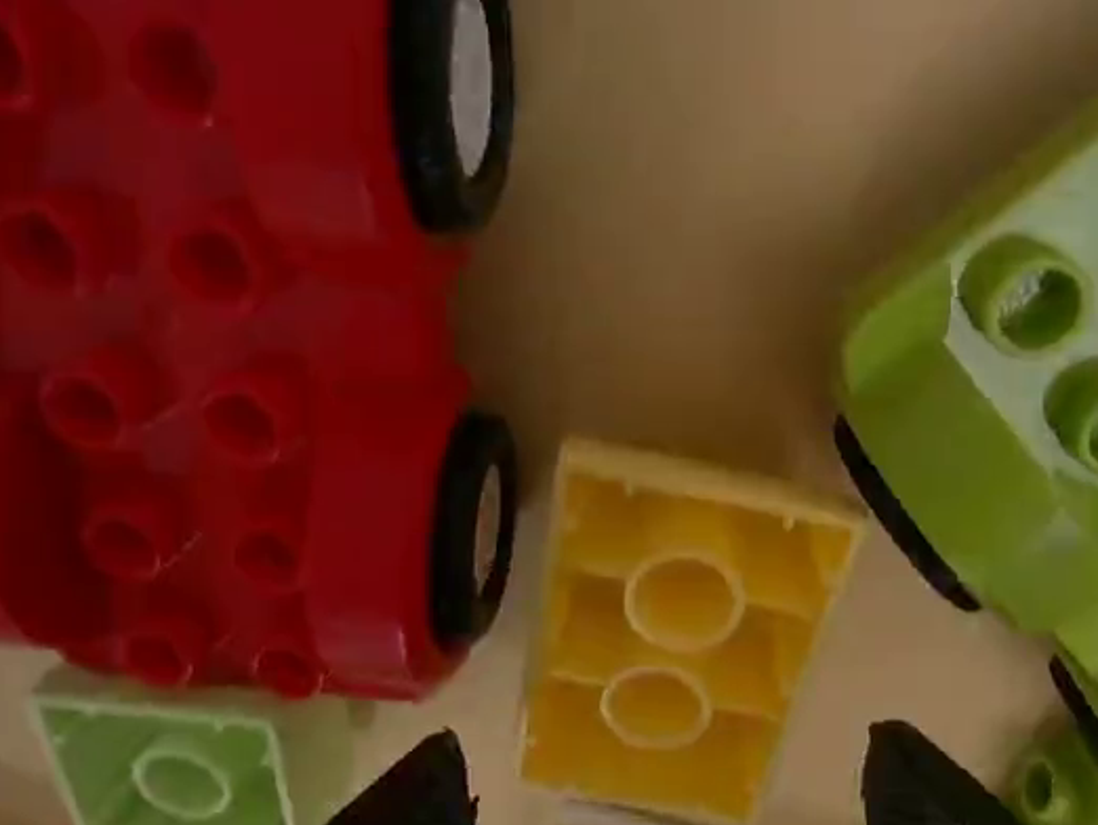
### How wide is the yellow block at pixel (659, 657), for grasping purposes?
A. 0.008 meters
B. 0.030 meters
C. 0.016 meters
B

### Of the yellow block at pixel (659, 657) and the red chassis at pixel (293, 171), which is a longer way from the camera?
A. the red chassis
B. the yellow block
B

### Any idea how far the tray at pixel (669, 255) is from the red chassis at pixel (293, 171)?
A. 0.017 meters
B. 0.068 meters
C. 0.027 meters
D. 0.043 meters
D

